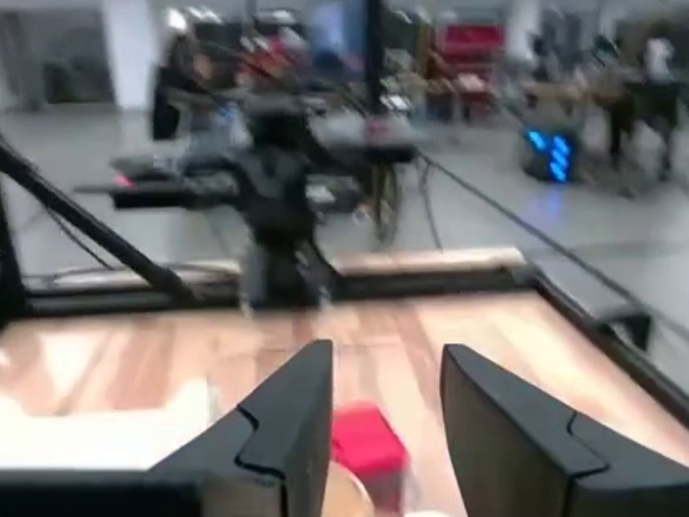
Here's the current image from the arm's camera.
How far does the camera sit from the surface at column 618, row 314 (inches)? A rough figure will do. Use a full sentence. The distance from the camera to the surface at column 618, row 314 is 26in.
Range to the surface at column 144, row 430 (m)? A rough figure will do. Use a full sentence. The surface at column 144, row 430 appears at a camera distance of 0.44m.
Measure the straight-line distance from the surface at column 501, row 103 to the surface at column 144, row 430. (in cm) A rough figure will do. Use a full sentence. The surface at column 144, row 430 lies at a distance from the surface at column 501, row 103 of about 585cm.
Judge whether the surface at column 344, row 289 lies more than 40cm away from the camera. yes
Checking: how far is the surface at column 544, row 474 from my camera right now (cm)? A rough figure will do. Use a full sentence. The surface at column 544, row 474 is at a depth of 6cm.
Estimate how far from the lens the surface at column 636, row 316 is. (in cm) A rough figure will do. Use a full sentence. From the lens, the surface at column 636, row 316 is about 65cm away.
